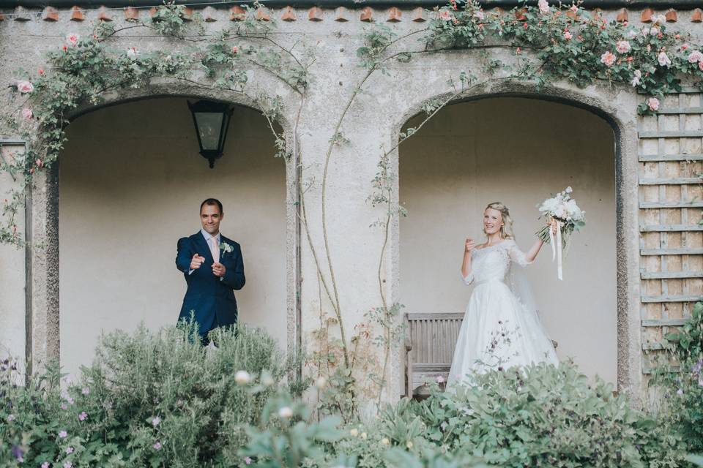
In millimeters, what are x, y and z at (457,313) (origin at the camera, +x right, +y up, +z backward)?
(1062, -797, -6473)

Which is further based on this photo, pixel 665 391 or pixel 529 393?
pixel 665 391

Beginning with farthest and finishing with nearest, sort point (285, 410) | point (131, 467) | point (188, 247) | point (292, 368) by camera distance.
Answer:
point (188, 247) → point (292, 368) → point (131, 467) → point (285, 410)

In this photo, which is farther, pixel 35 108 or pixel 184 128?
pixel 184 128

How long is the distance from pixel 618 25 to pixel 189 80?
126 inches

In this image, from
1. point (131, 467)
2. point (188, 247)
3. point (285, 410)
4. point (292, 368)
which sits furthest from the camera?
point (188, 247)

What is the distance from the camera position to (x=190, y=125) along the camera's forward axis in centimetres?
657

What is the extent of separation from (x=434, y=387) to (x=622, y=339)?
1616mm

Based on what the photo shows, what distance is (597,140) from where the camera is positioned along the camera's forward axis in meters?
6.64

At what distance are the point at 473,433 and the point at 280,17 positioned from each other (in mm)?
3224

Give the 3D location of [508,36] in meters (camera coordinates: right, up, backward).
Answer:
(1.18, 1.48, -4.83)

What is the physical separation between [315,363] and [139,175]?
305 centimetres

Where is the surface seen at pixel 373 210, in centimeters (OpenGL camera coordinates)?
(17, 18, -480)

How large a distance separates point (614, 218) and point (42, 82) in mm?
5359

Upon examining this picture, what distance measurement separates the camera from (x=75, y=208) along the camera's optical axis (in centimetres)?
650

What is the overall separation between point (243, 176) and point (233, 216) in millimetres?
417

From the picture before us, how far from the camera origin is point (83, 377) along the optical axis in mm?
4062

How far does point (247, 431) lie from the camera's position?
6.72ft

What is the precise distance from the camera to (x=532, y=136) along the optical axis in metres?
6.63

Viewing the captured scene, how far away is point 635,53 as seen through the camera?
4816 millimetres

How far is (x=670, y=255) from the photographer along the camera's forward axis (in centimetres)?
487

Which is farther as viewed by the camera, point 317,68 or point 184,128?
point 184,128

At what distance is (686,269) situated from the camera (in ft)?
16.0
